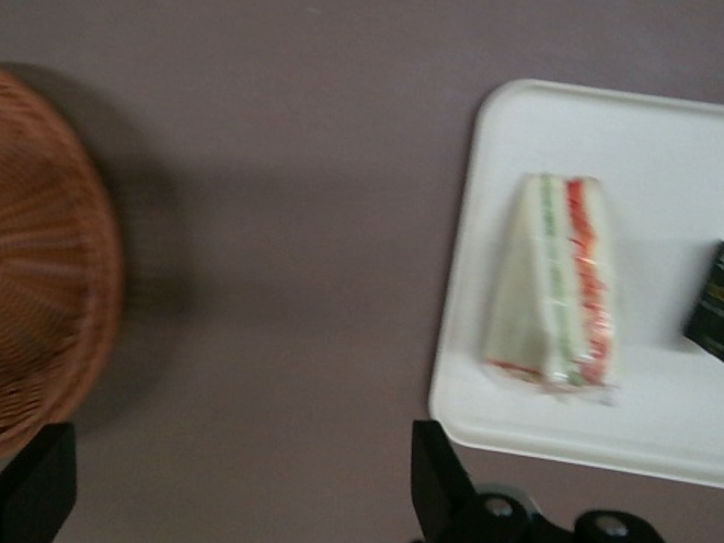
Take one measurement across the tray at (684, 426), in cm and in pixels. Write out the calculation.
True span ~ 27.0 cm
Opposite edges: (613, 468), (663, 98)
Span in pixels = sqrt((663 - 613)**2 + (468 - 98)**2) = 373 px
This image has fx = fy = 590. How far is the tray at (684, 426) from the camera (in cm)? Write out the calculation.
Distance from the camera = focal length * true span / span in pixels = 590 * 27.0 / 373 = 42.7 cm
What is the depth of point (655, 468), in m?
0.426
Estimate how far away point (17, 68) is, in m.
0.424
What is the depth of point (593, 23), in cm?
39.4
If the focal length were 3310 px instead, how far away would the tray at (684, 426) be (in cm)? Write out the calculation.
Distance from the camera = focal length * true span / span in pixels = 3310 * 27.0 / 373 = 239.6 cm
